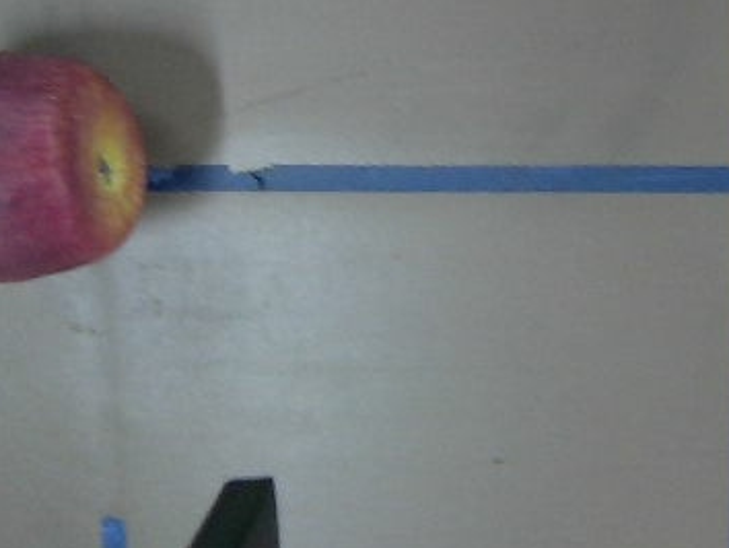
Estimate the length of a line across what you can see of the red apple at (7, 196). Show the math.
True size ≈ 7.1 cm
Endpoints: (7, 52), (7, 281)
Apparent size = 281 − 52 = 229 px
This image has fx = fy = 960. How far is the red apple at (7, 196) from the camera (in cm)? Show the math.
Depth = focal length × true size ÷ apparent size = 960 × 7.1 ÷ 229 = 29.8 cm
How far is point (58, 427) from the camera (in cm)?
37.2
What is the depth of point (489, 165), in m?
0.343
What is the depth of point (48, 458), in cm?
37.4
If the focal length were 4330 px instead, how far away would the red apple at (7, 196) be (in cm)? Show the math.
Depth = focal length × true size ÷ apparent size = 4330 × 7.1 ÷ 229 = 134.2 cm
